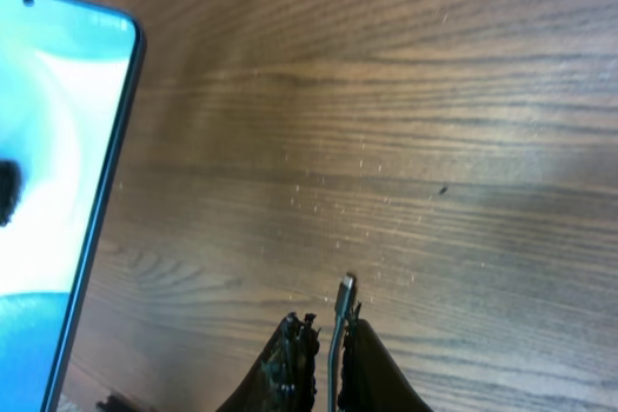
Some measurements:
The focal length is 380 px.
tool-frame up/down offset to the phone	up: 0.064 metres
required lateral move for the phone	left
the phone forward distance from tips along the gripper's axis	0.060 metres
